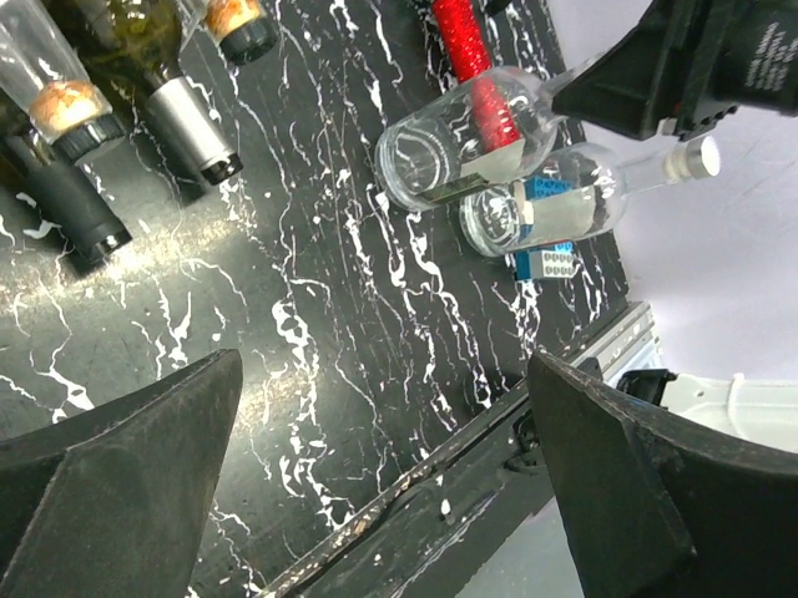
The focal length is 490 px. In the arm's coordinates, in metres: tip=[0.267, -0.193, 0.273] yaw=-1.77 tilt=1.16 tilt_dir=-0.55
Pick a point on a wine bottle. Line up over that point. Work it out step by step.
Wine bottle: at (59, 187)
Spot straight below the gripper: (161, 372)
Gap right in the picture ~ -0.077 m
Gap up in the picture ~ 0.102 m
Picture right, in the arm's axes = (cos(yaw), sin(yaw)) = (cos(-1.77), sin(-1.77)) = (-0.198, -0.980)
Picture up, in the arm's axes = (-sin(yaw), cos(yaw)) = (0.980, -0.198)
Move = gap right * picture right + gap up * picture up = -0.077 * (-0.198, -0.980) + 0.102 * (0.980, -0.198) = (0.115, 0.055) m
Target = tip + move = (0.267, -0.193) + (0.115, 0.055) = (0.382, -0.138) m
Distance to move = sqrt(0.115**2 + 0.055**2) = 0.127 m
Already lined up (within 0.02 m)? 0.127 >= 0.02, so no
